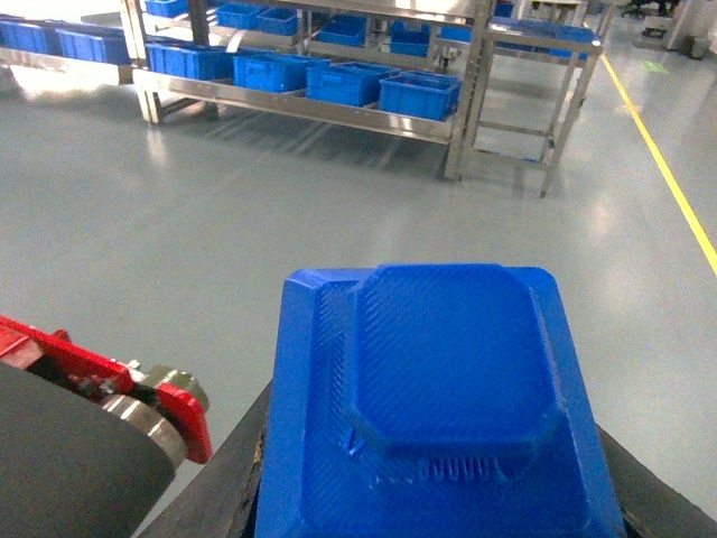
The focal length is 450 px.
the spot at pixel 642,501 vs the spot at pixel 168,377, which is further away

The spot at pixel 168,377.

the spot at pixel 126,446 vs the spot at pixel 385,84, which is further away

The spot at pixel 385,84.

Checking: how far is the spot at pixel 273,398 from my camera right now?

Roughly 6.7 centimeters from the viewpoint.

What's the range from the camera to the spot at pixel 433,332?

The depth is 6.7 centimeters.

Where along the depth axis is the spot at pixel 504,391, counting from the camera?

Estimated at 6.3 centimeters.

